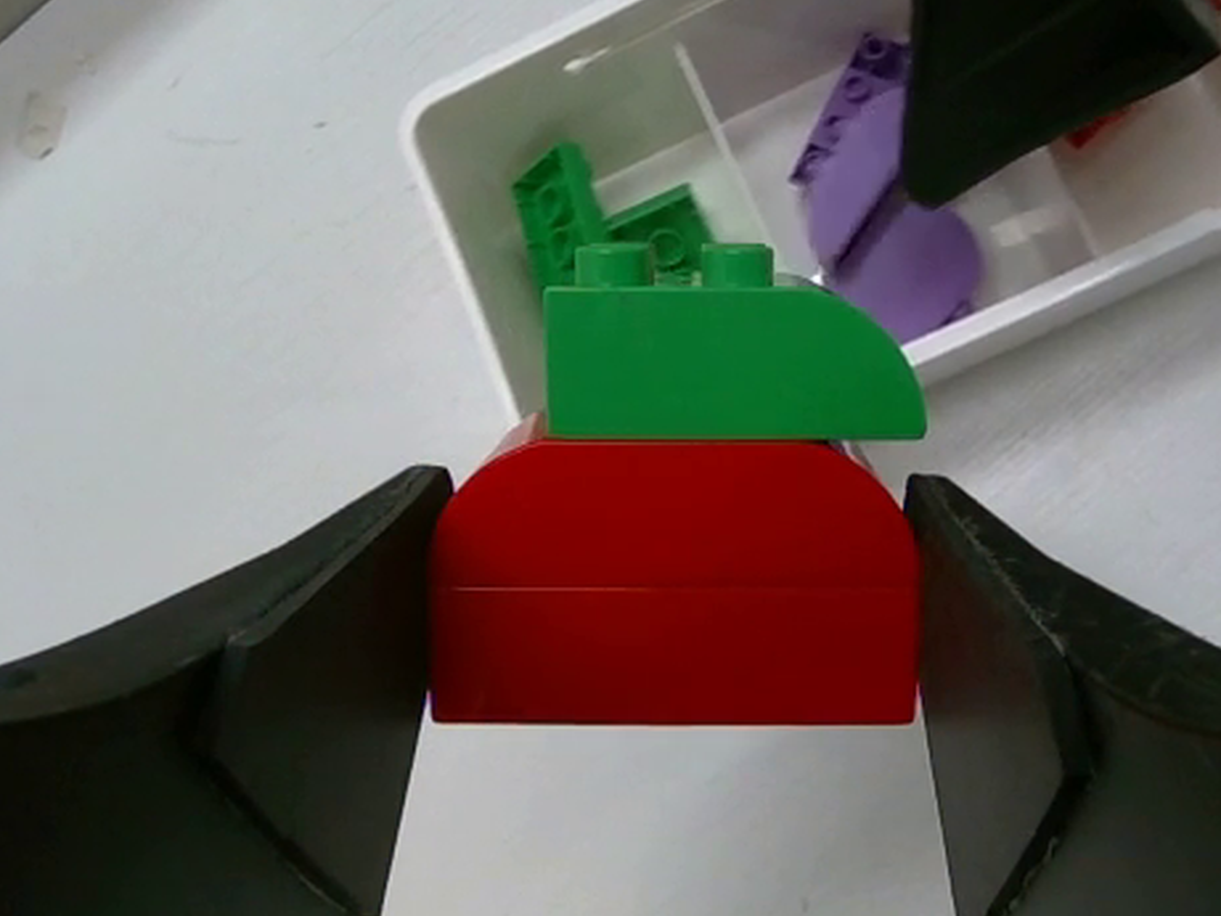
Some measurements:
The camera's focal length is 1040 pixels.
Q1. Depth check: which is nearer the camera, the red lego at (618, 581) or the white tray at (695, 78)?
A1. The red lego.

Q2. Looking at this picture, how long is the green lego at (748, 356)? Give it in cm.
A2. 4.3 cm.

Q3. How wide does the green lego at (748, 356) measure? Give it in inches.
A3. 1.0 in.

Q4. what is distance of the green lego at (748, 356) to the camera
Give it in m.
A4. 0.130 m.

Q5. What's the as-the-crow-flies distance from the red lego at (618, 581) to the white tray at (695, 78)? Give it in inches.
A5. 9.3 in.

